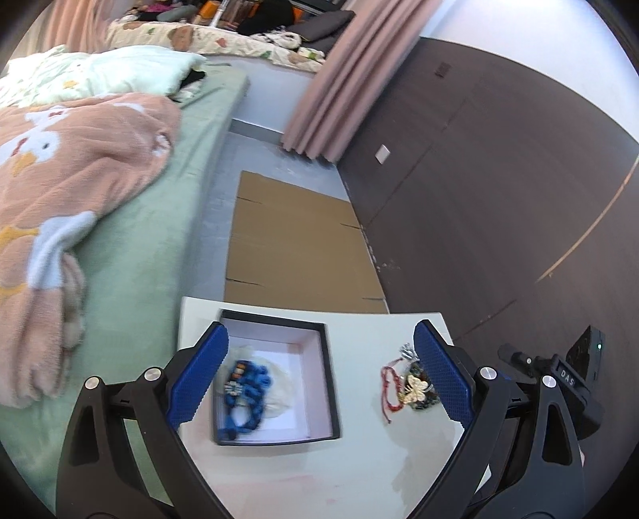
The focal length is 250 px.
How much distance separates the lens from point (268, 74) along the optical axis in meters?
1.210

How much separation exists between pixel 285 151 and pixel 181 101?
1.134m

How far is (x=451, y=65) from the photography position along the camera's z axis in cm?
85.2

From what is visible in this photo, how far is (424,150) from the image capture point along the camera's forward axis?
1.019 meters

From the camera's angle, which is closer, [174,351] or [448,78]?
[174,351]

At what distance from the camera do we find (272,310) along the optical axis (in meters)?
0.297

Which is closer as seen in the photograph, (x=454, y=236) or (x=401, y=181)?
(x=454, y=236)

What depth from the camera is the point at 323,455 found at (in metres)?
0.201

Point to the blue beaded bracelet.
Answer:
(245, 393)

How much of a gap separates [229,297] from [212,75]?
949 mm

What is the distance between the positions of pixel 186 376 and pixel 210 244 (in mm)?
876

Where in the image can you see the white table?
[359, 479]

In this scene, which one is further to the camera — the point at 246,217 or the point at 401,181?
the point at 401,181

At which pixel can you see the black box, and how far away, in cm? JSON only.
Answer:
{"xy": [319, 432], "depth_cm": 19.6}

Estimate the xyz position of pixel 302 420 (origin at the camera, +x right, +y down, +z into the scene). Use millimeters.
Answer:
(-18, 175, 220)

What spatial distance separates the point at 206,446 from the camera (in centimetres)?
15.9

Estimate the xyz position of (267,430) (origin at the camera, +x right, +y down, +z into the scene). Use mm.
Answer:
(-52, 174, 197)

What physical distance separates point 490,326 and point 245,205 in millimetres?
1102

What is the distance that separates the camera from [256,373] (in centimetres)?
21.6

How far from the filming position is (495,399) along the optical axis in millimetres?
52
